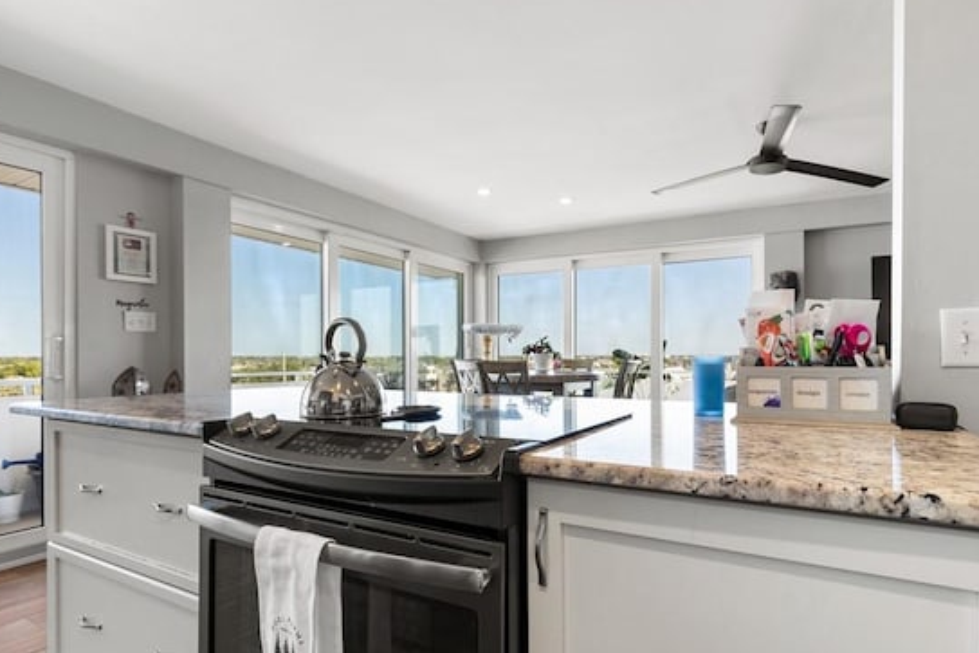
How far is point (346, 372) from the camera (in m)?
1.281
